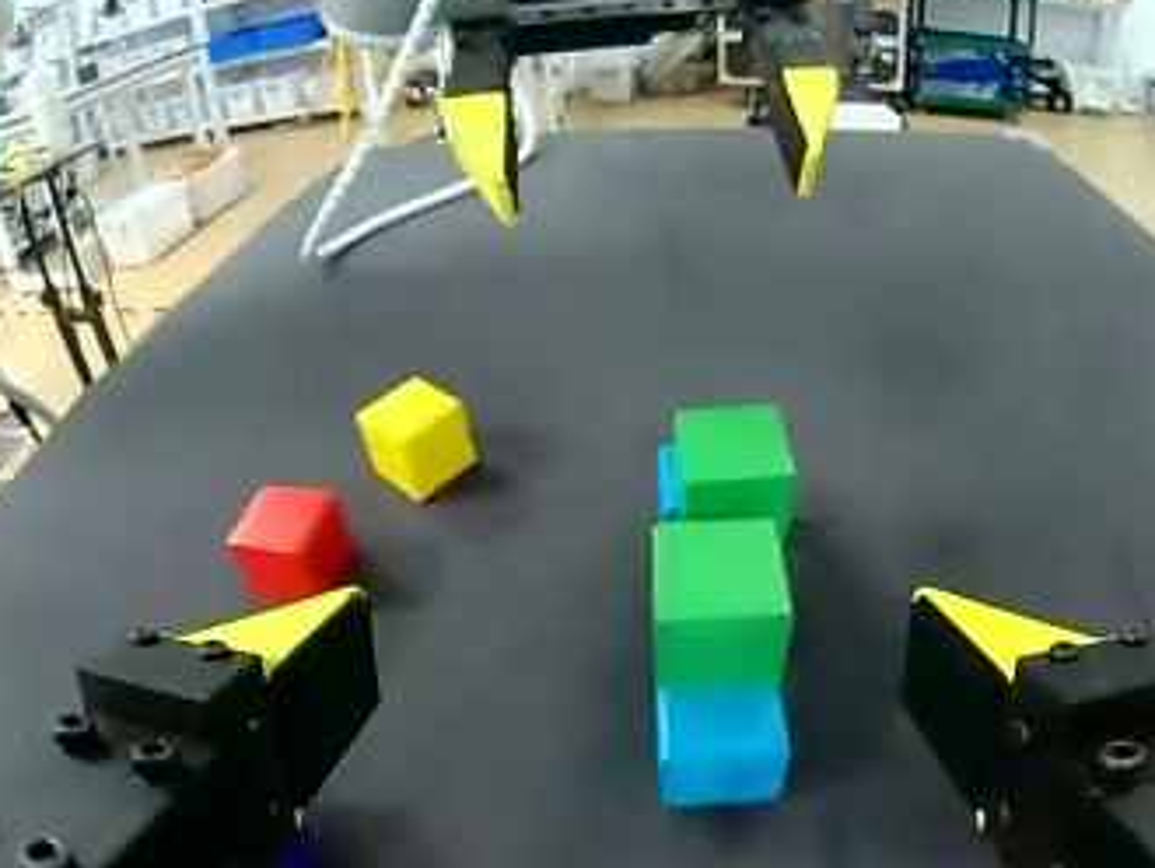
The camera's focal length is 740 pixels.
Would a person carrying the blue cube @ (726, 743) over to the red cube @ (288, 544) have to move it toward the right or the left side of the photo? Left.
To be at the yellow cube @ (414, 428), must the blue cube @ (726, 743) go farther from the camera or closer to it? Farther.
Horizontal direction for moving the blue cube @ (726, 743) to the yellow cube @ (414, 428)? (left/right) Left.
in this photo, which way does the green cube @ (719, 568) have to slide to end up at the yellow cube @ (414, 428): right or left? Left.
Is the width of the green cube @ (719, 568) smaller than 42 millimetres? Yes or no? Yes.
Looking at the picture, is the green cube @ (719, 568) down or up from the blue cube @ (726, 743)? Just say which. Up.
